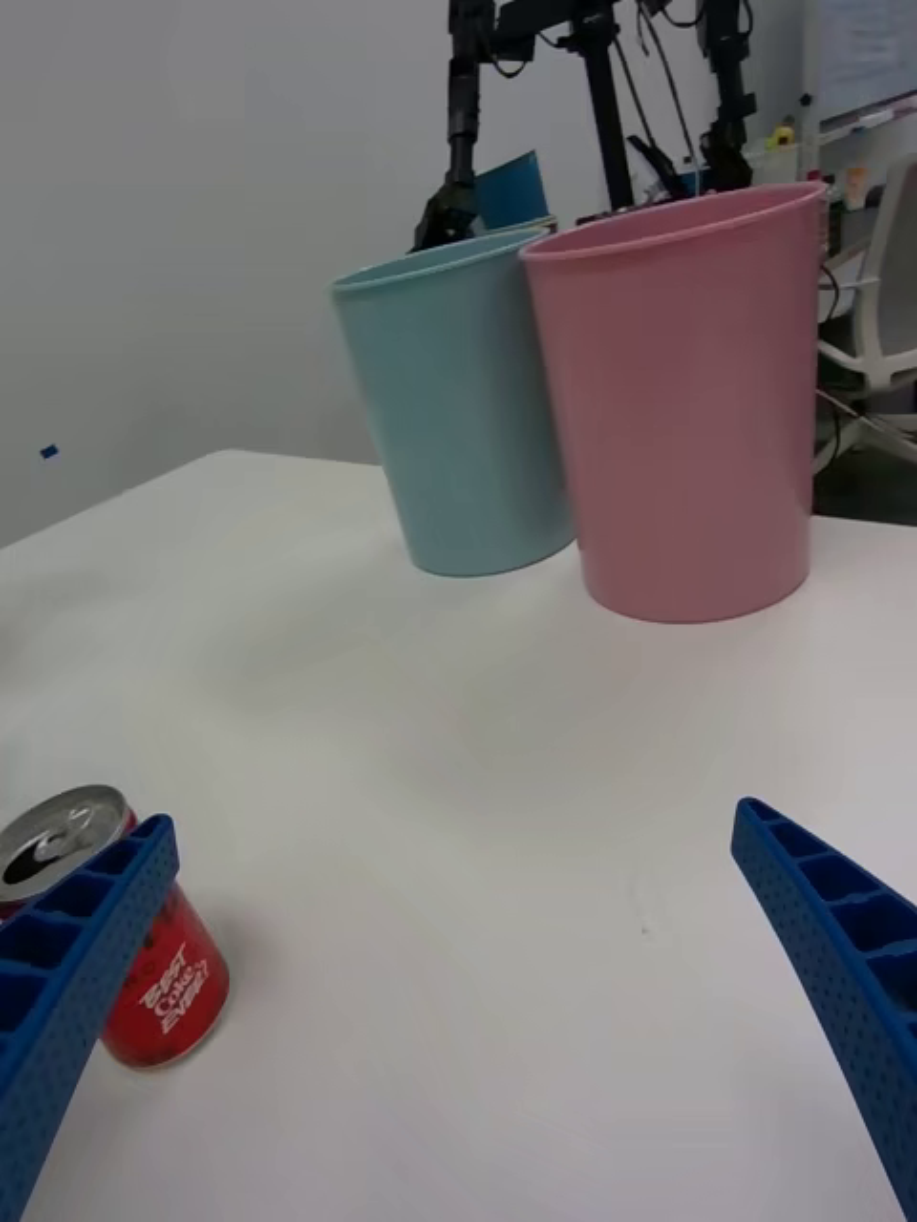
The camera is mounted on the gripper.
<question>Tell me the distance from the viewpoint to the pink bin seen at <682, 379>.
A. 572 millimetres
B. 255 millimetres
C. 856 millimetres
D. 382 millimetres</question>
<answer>D.</answer>
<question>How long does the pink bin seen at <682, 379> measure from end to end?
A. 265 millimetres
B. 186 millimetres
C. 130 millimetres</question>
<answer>A.</answer>
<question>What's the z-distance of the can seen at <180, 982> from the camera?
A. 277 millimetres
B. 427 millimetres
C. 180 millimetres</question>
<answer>A.</answer>
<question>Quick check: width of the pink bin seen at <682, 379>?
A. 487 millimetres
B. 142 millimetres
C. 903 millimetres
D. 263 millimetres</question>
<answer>B.</answer>
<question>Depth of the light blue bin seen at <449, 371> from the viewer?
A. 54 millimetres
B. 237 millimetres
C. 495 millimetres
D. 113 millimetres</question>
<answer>C.</answer>
